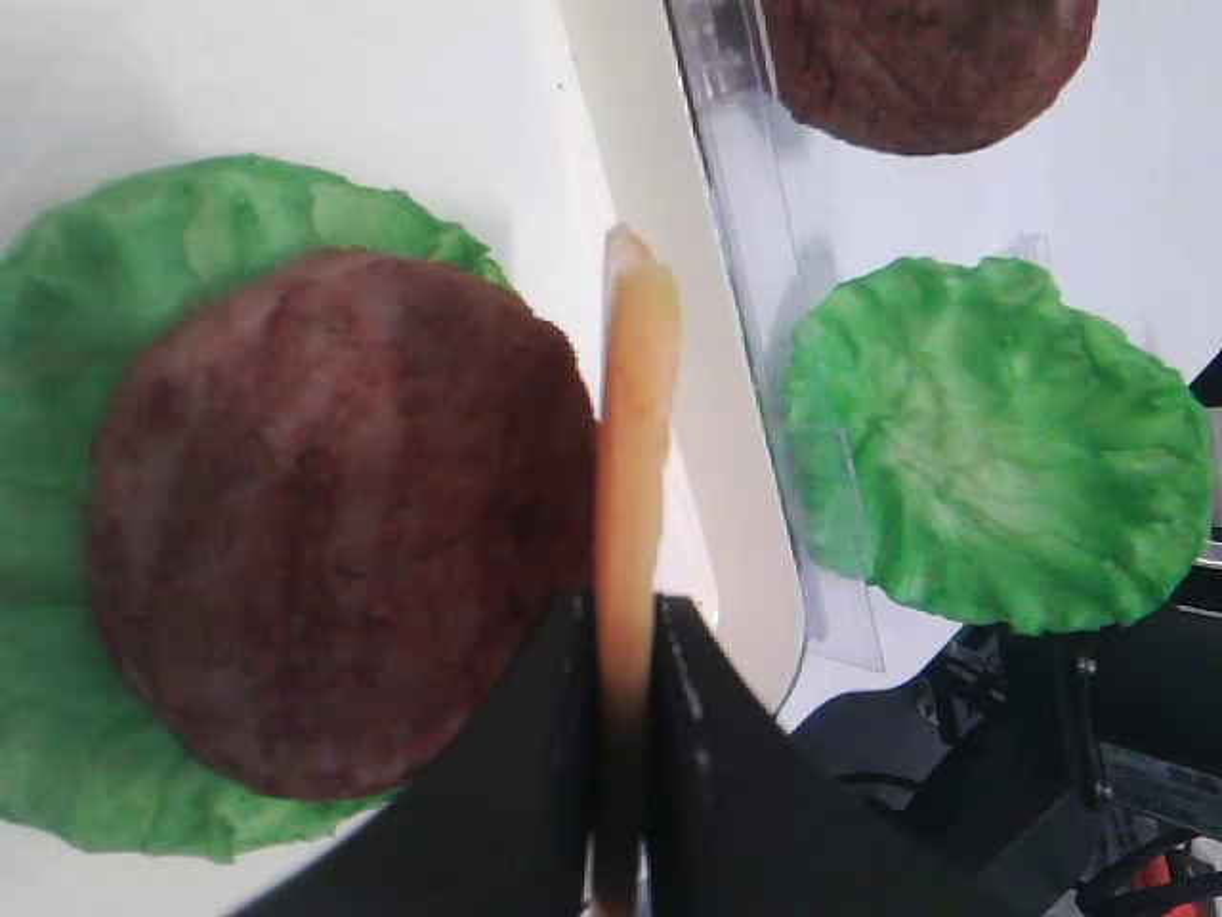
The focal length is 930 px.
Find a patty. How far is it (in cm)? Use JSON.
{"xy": [340, 501], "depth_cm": 14.7}
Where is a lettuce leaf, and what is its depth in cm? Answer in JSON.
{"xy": [1033, 457], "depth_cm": 25.4}
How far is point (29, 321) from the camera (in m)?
0.134
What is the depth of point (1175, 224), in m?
0.463
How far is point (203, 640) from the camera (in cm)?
13.6
